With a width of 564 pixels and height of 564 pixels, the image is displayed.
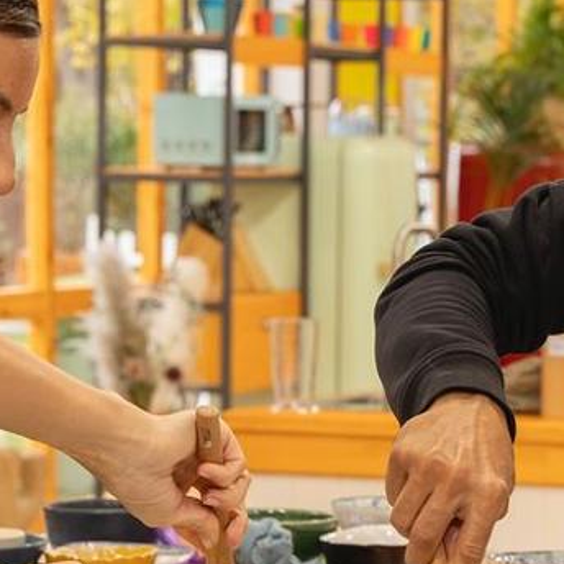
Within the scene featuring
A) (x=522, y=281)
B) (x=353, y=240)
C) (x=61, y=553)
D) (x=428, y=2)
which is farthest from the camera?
(x=428, y=2)

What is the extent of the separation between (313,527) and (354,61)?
18.1 ft

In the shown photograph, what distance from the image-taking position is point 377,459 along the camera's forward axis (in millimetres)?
4030

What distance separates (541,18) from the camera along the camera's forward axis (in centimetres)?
884

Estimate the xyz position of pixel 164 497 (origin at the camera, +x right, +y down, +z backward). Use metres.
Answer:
(-0.09, 0.16, -1.44)

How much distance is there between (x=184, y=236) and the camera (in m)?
6.91

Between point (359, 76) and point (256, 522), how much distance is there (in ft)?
21.4

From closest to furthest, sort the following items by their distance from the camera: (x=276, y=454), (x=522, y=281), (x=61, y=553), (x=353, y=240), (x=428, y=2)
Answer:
1. (x=522, y=281)
2. (x=61, y=553)
3. (x=276, y=454)
4. (x=353, y=240)
5. (x=428, y=2)

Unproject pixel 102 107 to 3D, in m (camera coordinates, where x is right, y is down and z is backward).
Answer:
(-0.65, -0.64, -6.97)

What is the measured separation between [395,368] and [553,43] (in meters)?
7.07

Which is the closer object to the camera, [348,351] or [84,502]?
[84,502]

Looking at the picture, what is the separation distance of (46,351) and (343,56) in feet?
5.53

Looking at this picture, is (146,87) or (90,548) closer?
(90,548)

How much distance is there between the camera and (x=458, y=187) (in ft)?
29.3

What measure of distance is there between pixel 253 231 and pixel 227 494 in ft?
19.0

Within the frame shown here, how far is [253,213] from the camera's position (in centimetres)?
731

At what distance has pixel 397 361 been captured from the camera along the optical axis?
1.98 m

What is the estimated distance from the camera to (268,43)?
713cm

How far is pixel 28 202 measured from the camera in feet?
24.7

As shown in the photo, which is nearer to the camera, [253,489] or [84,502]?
[84,502]

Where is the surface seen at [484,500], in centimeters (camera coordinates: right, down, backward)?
(18, 20, -172)

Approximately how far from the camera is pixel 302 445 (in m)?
4.11

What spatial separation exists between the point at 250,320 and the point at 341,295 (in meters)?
0.47
